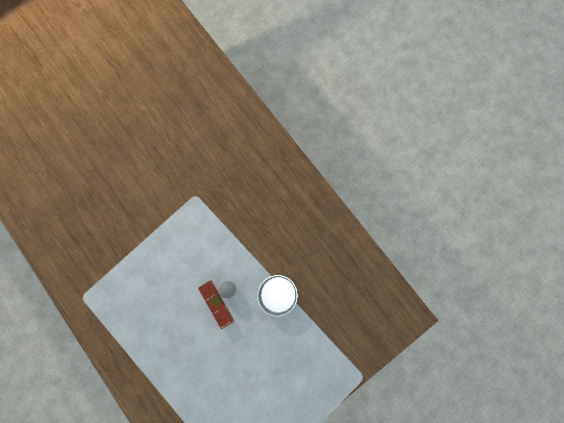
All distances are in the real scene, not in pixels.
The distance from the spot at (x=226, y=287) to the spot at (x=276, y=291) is 13 centimetres.
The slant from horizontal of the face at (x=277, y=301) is 0 degrees.
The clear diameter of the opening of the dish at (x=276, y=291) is 10 centimetres.
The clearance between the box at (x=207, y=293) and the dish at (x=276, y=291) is 8 centimetres.
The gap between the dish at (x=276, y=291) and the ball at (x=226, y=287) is 6 centimetres.
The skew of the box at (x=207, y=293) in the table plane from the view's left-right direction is 59 degrees.
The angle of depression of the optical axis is 81 degrees.
